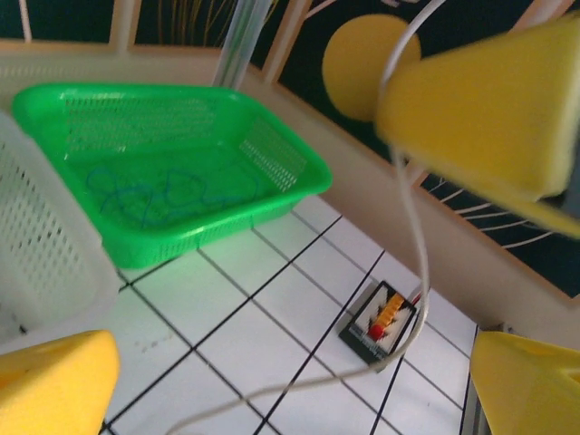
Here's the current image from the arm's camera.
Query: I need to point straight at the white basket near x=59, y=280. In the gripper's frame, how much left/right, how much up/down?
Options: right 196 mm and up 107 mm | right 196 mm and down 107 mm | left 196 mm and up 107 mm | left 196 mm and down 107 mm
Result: left 196 mm and down 107 mm
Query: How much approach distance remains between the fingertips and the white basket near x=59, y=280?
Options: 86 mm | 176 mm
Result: 176 mm
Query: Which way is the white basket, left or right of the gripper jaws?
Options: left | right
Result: left
